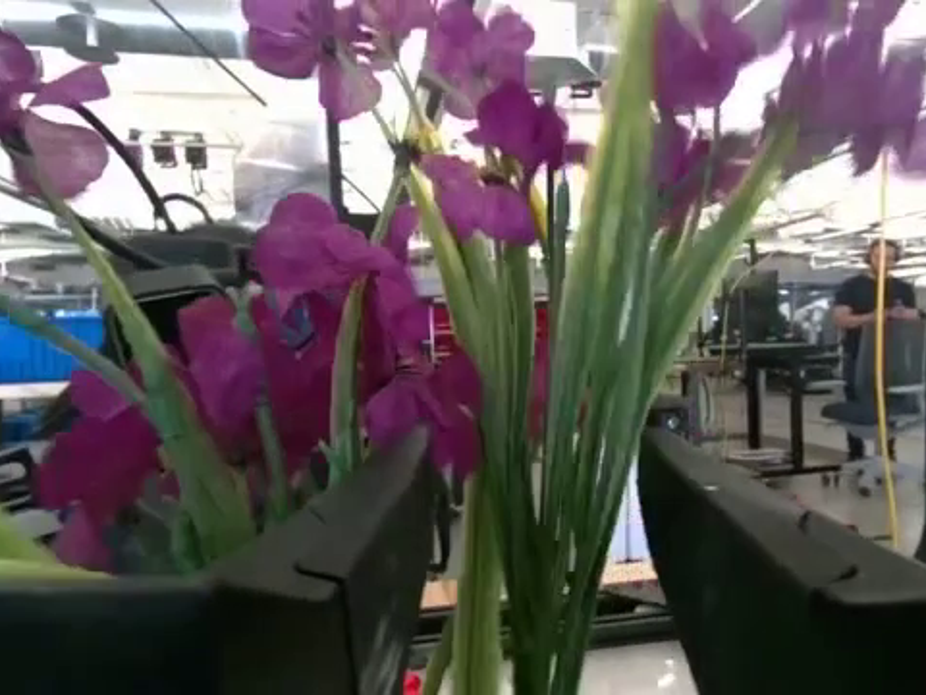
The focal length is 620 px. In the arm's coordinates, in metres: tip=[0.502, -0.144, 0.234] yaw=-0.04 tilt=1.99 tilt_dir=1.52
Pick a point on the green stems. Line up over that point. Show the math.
Green stems: at (519, 481)
Where the gripper would land: (540, 456)
Error right in the image ≈ -0.003 m
Error up in the image ≈ 0.005 m (as if seen from straight overhead; perspective puts the point's pixel below the landing spot)
Image right, in the arm's axes = (cos(yaw), sin(yaw)) = (cos(-0.04), sin(-0.04)) = (0.999, -0.040)
Image up, in the arm's axes = (-sin(yaw), cos(yaw)) = (0.040, 0.999)
Move = error right × image right + error up × image up = -0.003 × (0.999, -0.040) + 0.005 × (0.040, 0.999) = (-0.003, 0.005) m
Target = tip + move = (0.502, -0.144) + (-0.003, 0.005) = (0.499, -0.139) m
Distance to move = √((-0.003)² + 0.005²) = 0.006 m
Lined up before moving (within 0.02 m)? 0.006 < 0.02, so yes
